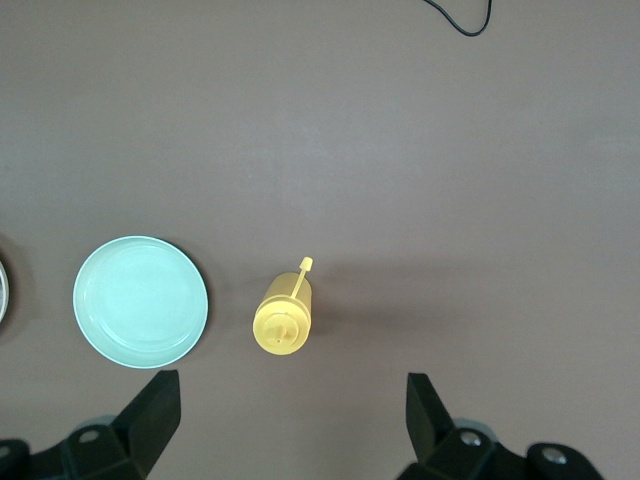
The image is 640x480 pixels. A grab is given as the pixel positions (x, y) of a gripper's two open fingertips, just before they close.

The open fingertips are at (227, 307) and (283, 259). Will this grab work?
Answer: No

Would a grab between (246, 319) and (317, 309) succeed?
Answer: Yes

